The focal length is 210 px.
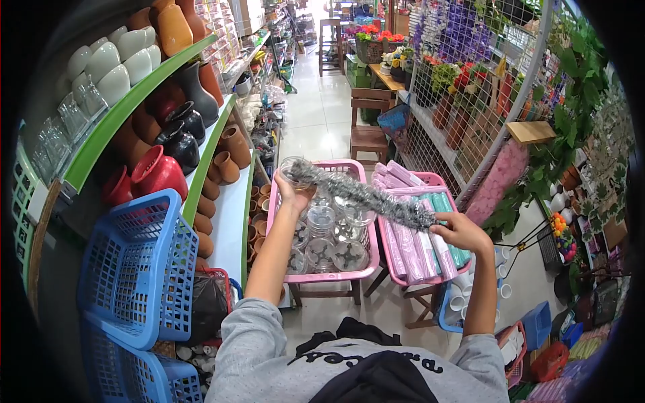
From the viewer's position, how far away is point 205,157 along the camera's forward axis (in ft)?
1.944

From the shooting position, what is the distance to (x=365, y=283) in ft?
4.154

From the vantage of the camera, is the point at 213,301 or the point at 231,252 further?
the point at 231,252

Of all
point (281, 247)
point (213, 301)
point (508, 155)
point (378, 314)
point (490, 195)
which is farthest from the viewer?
point (378, 314)

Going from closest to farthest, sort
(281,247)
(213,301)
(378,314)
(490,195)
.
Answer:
(281,247) < (213,301) < (490,195) < (378,314)

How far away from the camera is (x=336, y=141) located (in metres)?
2.166

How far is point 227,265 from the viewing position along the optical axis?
774 millimetres

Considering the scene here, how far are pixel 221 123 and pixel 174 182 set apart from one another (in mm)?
411

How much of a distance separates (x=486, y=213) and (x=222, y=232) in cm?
123.0

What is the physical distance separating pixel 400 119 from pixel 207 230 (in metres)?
1.429

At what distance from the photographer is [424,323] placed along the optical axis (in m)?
0.963

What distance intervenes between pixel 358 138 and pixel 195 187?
1.427 m

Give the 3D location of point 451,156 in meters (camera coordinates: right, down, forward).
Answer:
(0.684, -0.239, 0.972)

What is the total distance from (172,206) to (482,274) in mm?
564

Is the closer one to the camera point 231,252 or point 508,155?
point 508,155

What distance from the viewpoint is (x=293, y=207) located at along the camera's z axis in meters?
0.472

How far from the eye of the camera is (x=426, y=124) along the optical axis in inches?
45.50

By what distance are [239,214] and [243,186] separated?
171 millimetres

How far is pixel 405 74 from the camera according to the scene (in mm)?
1394

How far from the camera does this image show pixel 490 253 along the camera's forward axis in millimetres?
261

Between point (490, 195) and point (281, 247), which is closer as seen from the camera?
point (281, 247)

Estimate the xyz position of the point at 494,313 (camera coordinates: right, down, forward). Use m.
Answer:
(0.319, 0.218, 0.247)

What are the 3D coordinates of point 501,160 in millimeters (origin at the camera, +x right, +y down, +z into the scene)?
(671, -152, 571)
